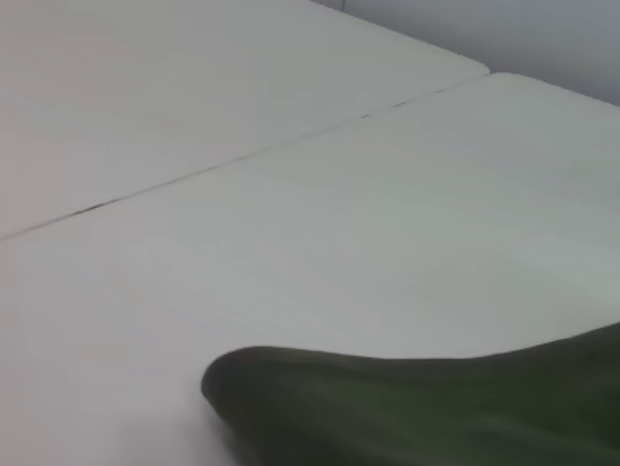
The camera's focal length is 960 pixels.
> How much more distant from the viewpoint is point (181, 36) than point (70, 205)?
11.2 inches
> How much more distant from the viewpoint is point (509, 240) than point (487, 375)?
5.2 inches
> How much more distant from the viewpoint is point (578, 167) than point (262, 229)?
6.0 inches
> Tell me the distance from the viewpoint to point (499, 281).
18.8 inches
